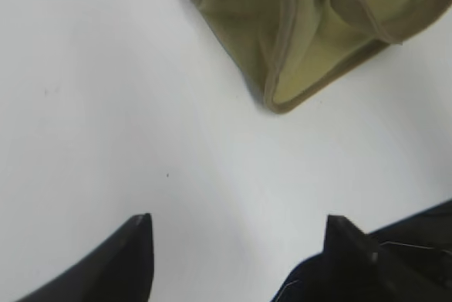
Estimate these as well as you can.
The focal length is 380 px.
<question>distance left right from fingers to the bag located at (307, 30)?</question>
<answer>5.0cm to the right</answer>
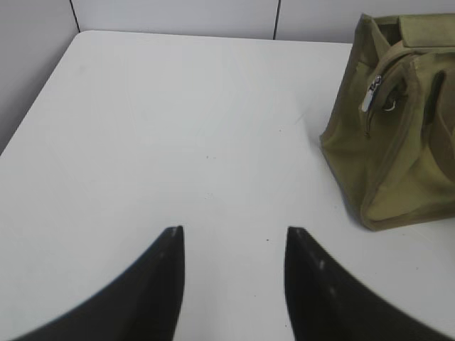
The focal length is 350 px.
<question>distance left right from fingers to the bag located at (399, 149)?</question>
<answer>16.1cm to the right</answer>
